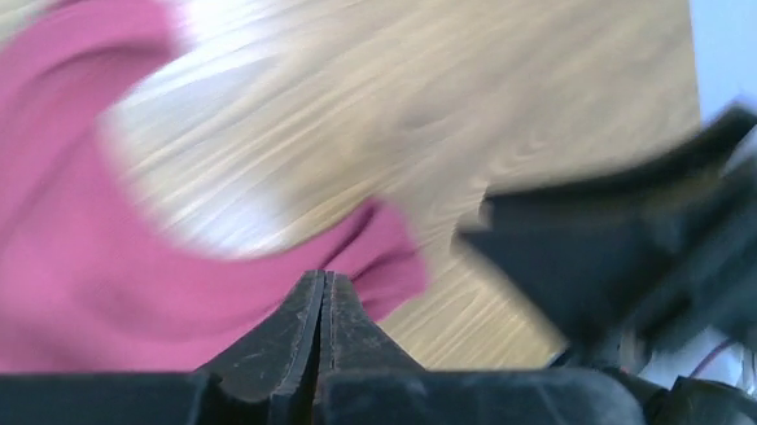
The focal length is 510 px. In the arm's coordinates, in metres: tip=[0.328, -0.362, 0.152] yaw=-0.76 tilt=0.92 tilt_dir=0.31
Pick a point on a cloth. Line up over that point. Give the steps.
Cloth: at (52, 279)
Going straight down, the gripper lands at: (199, 232)
Error right in the image ≈ -0.068 m
Error up in the image ≈ -0.016 m
Image right, in the arm's axes = (cos(yaw), sin(yaw)) = (cos(-0.76), sin(-0.76)) = (0.725, -0.689)
Image up, in the arm's axes = (-sin(yaw), cos(yaw)) = (0.689, 0.725)
Move = error right × image right + error up × image up = -0.068 × (0.725, -0.689) + (-0.016) × (0.689, 0.725) = (-0.060, 0.035) m
New position = tip + move = (0.328, -0.362) + (-0.060, 0.035) = (0.268, -0.327) m
Length of the move = √((-0.060)² + 0.035²) = 0.069 m
Lined up before the move (within 0.02 m)? 0.069 ≥ 0.02, so no
